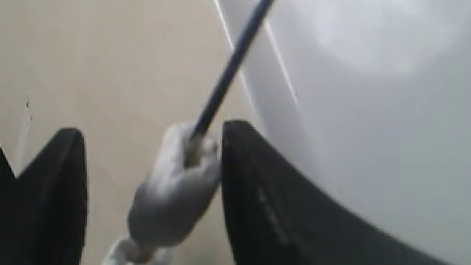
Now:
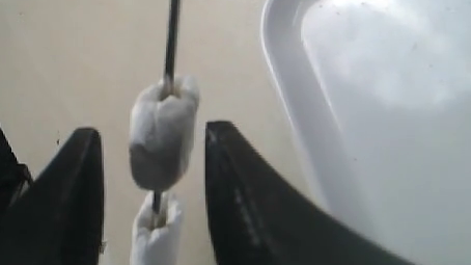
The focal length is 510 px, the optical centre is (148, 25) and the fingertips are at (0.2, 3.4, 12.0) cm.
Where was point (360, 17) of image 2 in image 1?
out of view
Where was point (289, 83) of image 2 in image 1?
[237, 26]
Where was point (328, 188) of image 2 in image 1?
[271, 123]
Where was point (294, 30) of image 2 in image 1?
out of view
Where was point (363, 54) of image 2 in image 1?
out of view
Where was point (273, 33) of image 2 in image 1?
out of view
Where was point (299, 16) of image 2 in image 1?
out of view
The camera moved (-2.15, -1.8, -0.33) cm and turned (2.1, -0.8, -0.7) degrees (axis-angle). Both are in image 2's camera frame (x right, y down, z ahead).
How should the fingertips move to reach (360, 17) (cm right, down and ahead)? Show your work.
Same point in image 1: out of view, so can't triangulate
Estimated depth ≈ 21.0 cm
Right of the camera = (x - centre x) × depth / focal length = (360 - 148) × 21.0 / 510 = 8.7 cm
Down from the camera = (y - centre y) × depth / focal length = (17 - 25) × 21.0 / 510 = -0.3 cm
Offset = (right, down, depth) - fingertips = (8.7, -0.3, 21.0) - (0.2, 3.4, 12.0) = (8.5, -3.7, 9.0) cm
Would the fingertips close on that exact spot? no
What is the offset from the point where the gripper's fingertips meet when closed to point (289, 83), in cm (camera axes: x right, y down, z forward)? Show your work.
Same point in image 1: (237, 26)
Lens distortion: small
Without the rotation = (237, 26) rotated by (-2.1, 0.8, 0.7) degrees = (244, 46)
Shift in x = 244 - 289 = -45 px
Pixels from centre = 244 - 148 = 96 px
Depth = (focal length × move right - pixels from centre × move ahead) / shift = (510 × (-2.15) - 96 × (-0.33)) / (-45) = (-1096.5 - (-31.68)) / (-45) = -1064.82 / (-45) = 23.7 cm
Right of the camera = (x - centre x) × depth / focal length = (289 - 148) × 23.7 / 510 = 6.6 cm
Down from the camera = (y - centre y) × depth / focal length = (83 - 25) × 23.7 / 510 = 2.7 cm
Offset = (right, down, depth) - fingertips = (6.6, 2.7, 23.7) - (0.2, 3.4, 12.0) = (6.4, -0.7, 11.7) cm
Would the fingertips close on that exact spot? no
